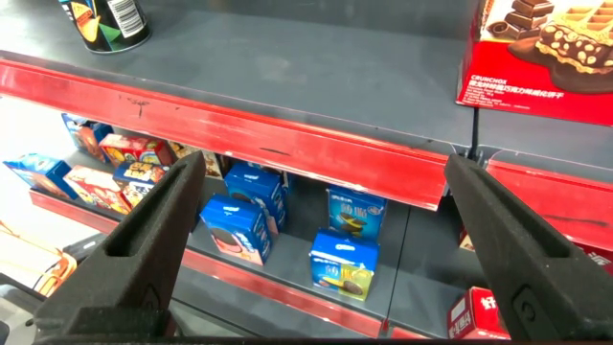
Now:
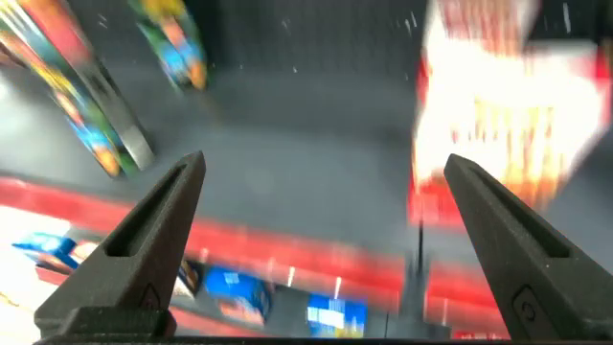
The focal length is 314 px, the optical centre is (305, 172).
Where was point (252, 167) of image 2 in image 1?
[263, 50]
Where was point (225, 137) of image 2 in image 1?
[234, 24]
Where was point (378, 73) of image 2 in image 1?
out of view
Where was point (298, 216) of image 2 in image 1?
[315, 96]
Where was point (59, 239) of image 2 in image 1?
[53, 160]
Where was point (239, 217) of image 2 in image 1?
[243, 94]
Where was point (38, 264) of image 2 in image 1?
[32, 188]
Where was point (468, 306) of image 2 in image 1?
[536, 203]
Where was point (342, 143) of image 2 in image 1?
[374, 33]
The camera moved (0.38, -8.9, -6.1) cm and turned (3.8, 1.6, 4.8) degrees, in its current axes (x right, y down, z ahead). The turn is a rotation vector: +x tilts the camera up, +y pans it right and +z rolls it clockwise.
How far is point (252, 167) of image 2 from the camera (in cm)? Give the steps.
Match in image 1: (263, 50)
Lens distortion: small
With the camera's turn undone = (263, 50) rotated by (-3.8, -1.6, -4.8) degrees = (246, 77)
Parallax in y = 77 − 167 = -90 px
Pixels from centre = 77 − 172 = -95 px
Depth = (focal length × move down − pixels from centre × move ahead) ÷ parallax = (314 × (-8.9) − (-95) × (-6.1)) ÷ (-90) = (-2794.6 − 579.5) ÷ (-90) = -3374.1 ÷ (-90) = 37.5 cm
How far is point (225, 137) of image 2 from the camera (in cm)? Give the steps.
Match in image 1: (234, 24)
Lens distortion: small
With the camera's turn undone = (234, 24) rotated by (-3.8, -1.6, -4.8) degrees = (216, 54)
Parallax in y = 54 − 137 = -83 px
Pixels from centre = 54 − 172 = -118 px
Depth = (focal length × move down − pixels from centre × move ahead) ÷ parallax = (314 × (-8.9) − (-118) × (-6.1)) ÷ (-83) = (-2794.6 − 719.8) ÷ (-83) = -3514.4 ÷ (-83) = 42.3 cm
